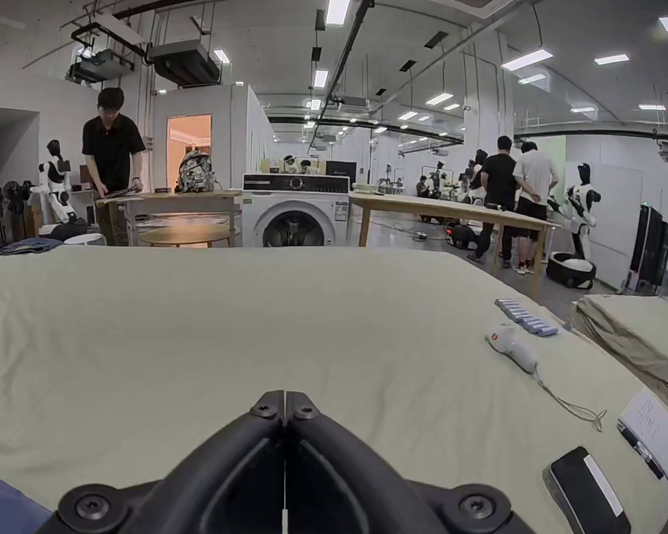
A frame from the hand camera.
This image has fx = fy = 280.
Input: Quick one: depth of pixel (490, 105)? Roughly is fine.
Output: 522 cm
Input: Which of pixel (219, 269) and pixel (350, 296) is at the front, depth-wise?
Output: pixel (350, 296)
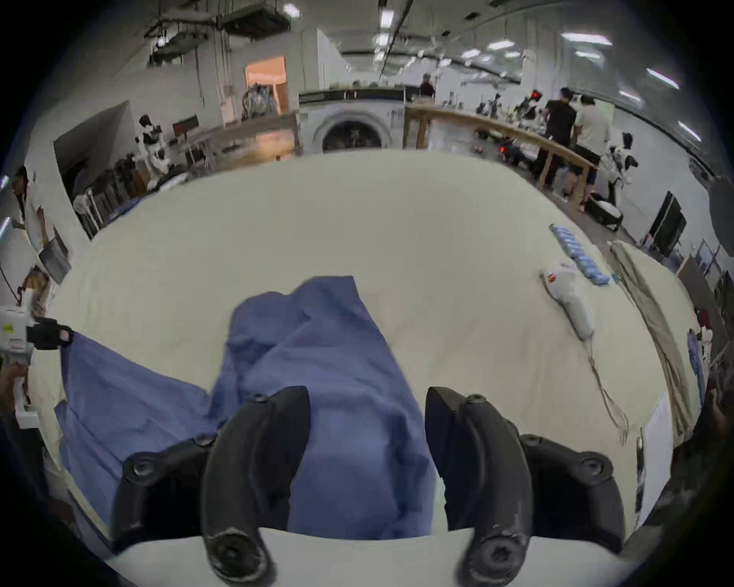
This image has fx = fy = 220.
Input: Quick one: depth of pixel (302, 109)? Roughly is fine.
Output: 87 cm
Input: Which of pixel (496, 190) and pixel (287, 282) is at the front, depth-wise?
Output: pixel (287, 282)
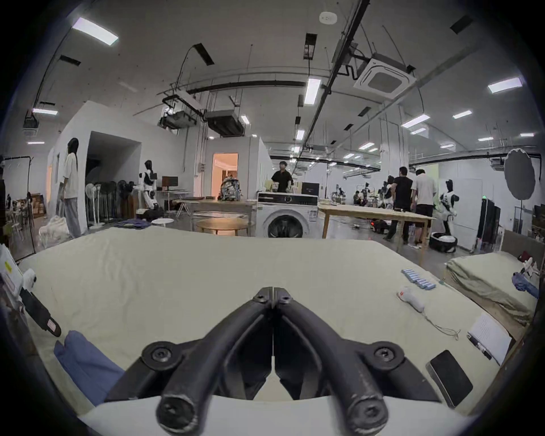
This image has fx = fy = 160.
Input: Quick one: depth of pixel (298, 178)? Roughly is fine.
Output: 822 cm
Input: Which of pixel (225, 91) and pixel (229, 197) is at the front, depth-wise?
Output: pixel (229, 197)
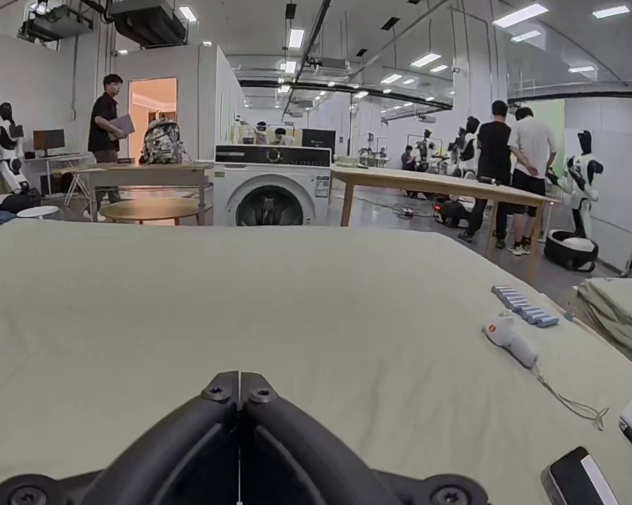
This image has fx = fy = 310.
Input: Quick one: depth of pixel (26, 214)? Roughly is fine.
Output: 130 cm
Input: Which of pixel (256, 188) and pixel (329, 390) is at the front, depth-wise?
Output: pixel (329, 390)
